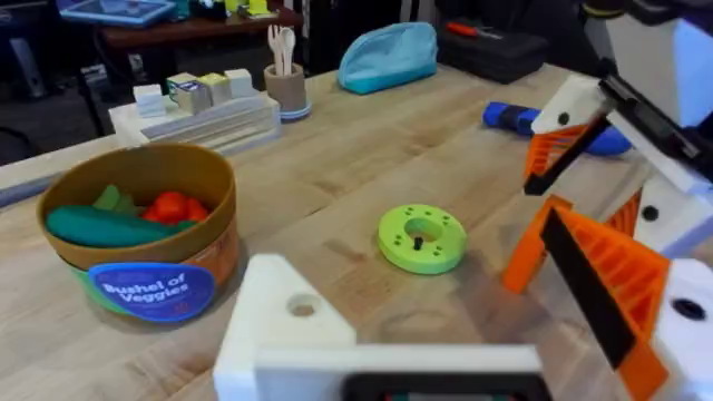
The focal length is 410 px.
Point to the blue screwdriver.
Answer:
(534, 117)

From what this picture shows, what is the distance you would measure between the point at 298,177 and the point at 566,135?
11.83 inches

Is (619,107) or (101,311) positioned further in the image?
(101,311)

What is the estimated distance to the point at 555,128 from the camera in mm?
323

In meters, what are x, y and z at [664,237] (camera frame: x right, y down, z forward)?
(0.191, 0.020, 0.249)

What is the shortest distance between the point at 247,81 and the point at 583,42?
5.698ft

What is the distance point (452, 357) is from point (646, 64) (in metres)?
0.216

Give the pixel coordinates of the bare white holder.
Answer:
(292, 318)

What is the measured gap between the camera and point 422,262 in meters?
0.377

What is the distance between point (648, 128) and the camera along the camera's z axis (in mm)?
247

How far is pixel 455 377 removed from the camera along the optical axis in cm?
8.4

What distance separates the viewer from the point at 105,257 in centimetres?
26.2

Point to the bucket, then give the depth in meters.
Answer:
[140, 241], 0.275 meters

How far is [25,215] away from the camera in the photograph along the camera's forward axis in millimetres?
425

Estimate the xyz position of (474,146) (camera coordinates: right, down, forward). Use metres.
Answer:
(0.176, -0.085, 0.592)

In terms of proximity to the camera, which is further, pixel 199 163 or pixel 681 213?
pixel 199 163

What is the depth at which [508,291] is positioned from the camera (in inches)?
14.83

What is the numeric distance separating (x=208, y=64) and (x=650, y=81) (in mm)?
3165

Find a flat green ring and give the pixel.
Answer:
(423, 236)

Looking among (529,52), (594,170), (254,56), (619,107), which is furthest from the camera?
(254,56)

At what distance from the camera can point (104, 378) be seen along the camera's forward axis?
29.2cm
